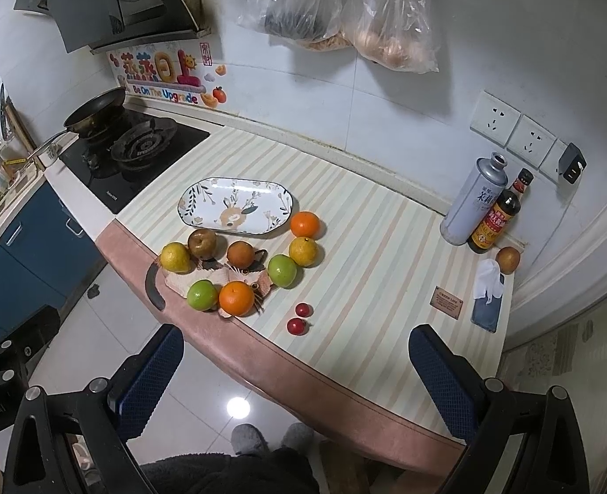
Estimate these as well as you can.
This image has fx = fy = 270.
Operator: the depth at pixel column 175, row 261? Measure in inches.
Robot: Approximately 19.7 in.
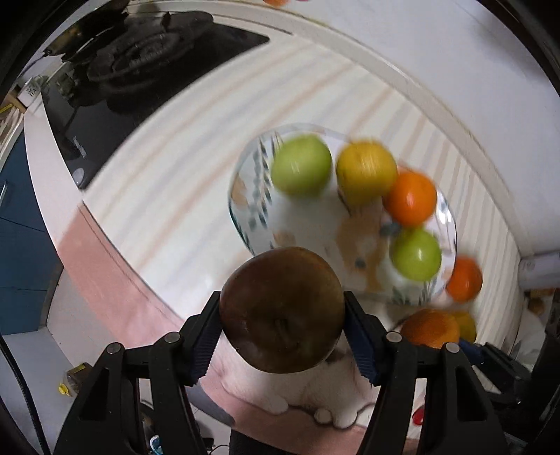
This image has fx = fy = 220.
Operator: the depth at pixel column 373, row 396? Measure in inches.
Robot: Approximately 7.7 in.
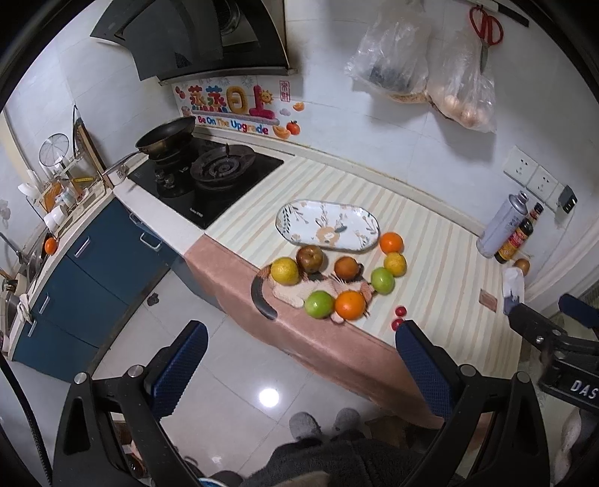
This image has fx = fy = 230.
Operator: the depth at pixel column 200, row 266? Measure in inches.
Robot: Approximately 22.4 in.
